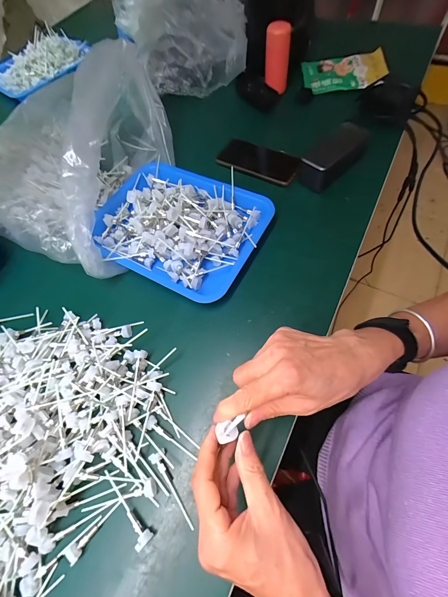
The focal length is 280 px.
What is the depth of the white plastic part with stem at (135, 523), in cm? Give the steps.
Opposite edges: (106, 471), (140, 551)
Real size ≈ 9.6 cm
Apparent size = √((140 - 106)² + (551 - 471)²) = 87 px
Distance from the camera = focal length × real size / apparent size = 280 × 9.6 / 87 = 30.9 cm
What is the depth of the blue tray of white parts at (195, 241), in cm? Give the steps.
Opposite edges: (110, 197), (247, 261)
Real size ≈ 25.0 cm
Apparent size = √((247 - 110)² + (261 - 197)²) = 151 px
Distance from the camera = focal length × real size / apparent size = 280 × 25.0 / 151 = 46.4 cm
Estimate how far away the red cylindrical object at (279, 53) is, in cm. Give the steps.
Opposite edges: (283, 20), (277, 93)
Real size ≈ 15.6 cm
Apparent size = √((283 - 277)² + (93 - 20)²) = 73 px
Distance from the camera = focal length × real size / apparent size = 280 × 15.6 / 73 = 59.8 cm
